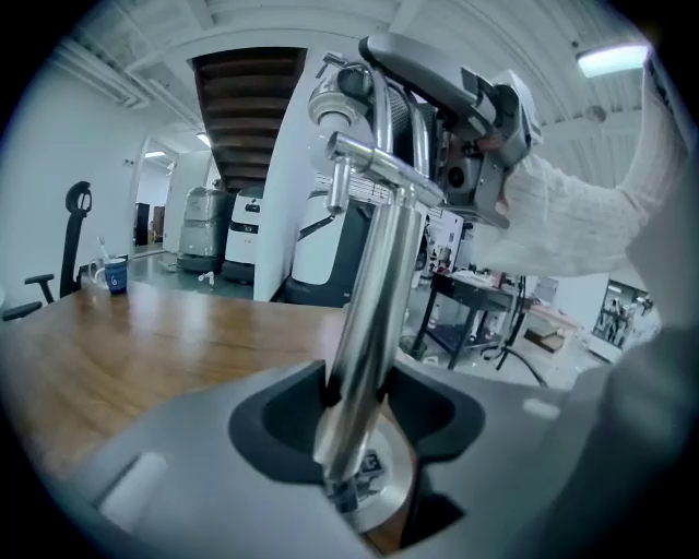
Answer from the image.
Operator: Answer this for the image: the spot at pixel <360, 240> closer to the camera than the spot at pixel <449, 256>?
Robot: Yes.
Operator: In this picture, how far from the camera is the spot at pixel <274, 198> (metres)? Digits only.
Robot: 0.94
Operator: Which is nearer to us in this shot, the spot at pixel <451, 348> or the spot at pixel <300, 271>?
Robot: spot at pixel <451, 348>
Operator: Distance of the spot at pixel <454, 349> from the lens (metres)? Digits only.
Robot: 1.00
